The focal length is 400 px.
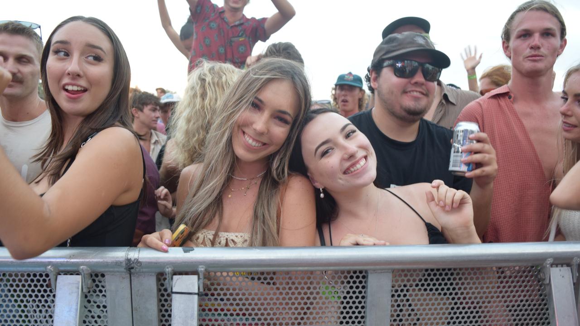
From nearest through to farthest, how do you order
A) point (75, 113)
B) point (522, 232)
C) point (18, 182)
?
point (18, 182), point (75, 113), point (522, 232)

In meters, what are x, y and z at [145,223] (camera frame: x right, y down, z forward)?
(-1.00, 0.42, 2.76)

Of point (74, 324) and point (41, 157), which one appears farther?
point (41, 157)

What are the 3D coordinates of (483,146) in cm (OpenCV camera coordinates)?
(92, -8, 190)

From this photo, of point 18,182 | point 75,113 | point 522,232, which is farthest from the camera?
point 522,232

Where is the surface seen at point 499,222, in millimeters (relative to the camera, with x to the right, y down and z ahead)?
(1318, 379, 2516)

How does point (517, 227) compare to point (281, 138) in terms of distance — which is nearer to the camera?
point (281, 138)

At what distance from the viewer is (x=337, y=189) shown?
1.99m

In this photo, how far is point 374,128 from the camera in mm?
2727

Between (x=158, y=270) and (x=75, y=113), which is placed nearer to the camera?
(x=158, y=270)

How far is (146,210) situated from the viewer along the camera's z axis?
2.77 m

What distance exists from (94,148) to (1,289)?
0.59 metres

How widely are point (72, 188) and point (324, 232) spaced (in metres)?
1.17

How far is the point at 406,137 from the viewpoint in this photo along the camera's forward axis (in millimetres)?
2648

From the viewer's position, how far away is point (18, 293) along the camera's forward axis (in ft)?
4.42

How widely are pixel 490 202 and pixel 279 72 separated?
4.47ft

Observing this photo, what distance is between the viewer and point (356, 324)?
1.38 meters

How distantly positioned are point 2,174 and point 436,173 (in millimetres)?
2196

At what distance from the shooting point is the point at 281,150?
212cm

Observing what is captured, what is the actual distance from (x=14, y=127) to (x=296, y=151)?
1.88 metres

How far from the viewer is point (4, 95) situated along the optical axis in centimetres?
259

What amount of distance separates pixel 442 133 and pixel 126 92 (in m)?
2.03

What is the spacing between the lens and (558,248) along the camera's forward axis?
1418mm
